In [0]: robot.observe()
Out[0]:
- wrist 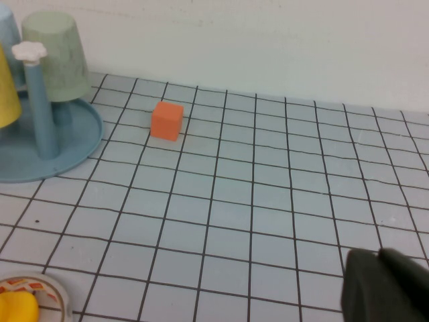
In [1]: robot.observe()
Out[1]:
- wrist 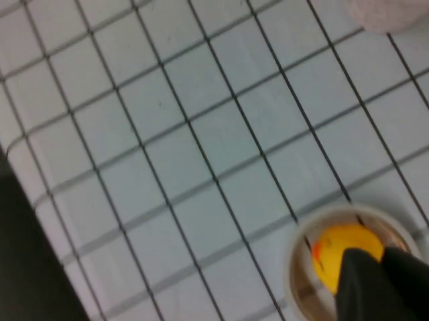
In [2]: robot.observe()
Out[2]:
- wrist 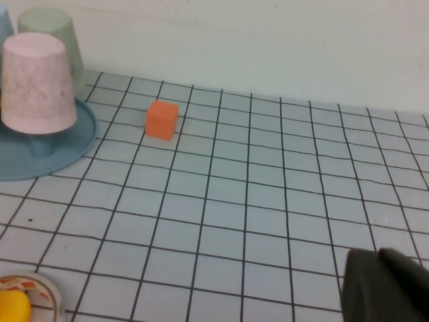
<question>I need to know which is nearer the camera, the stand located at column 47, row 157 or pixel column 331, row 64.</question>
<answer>stand located at column 47, row 157</answer>
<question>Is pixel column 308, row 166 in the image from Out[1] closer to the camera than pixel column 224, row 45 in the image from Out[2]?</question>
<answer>yes</answer>
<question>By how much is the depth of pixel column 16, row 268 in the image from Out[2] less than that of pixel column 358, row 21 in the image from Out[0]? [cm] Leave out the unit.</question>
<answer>21.2</answer>
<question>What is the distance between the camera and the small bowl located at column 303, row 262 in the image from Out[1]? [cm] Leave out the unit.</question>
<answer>30.0</answer>
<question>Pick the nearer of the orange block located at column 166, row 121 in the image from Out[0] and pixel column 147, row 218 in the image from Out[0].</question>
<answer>pixel column 147, row 218 in the image from Out[0]</answer>
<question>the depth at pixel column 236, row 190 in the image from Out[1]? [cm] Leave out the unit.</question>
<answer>30.9</answer>
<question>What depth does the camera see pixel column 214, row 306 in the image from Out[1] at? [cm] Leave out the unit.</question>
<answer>30.4</answer>
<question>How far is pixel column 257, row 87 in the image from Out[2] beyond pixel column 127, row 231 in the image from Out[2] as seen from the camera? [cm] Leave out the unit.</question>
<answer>24.4</answer>
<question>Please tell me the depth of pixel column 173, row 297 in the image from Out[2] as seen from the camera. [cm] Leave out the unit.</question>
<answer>38.3</answer>
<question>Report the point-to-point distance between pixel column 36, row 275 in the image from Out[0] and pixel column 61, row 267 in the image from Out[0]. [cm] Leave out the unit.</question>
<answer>2.9</answer>
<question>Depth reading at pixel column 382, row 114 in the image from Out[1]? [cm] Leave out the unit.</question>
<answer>30.6</answer>
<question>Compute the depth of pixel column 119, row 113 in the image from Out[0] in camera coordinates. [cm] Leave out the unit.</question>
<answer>59.4</answer>
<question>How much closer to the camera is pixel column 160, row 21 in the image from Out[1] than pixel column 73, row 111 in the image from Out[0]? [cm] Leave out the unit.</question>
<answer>24.5</answer>
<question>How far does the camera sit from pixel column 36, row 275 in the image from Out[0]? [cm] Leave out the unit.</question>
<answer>36.6</answer>
